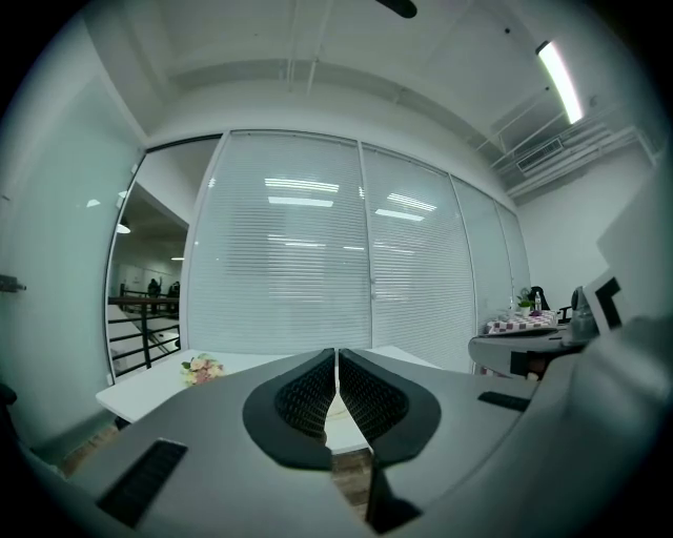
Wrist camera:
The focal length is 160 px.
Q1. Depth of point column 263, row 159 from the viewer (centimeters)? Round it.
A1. 96 centimeters

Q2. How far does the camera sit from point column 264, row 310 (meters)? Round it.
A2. 0.80 meters

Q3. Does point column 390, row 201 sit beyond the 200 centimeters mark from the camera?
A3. No

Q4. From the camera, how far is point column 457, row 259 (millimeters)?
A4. 1203 millimeters

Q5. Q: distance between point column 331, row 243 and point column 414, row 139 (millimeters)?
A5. 1711 millimeters

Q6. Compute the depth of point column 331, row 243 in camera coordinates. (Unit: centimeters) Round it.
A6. 96 centimeters

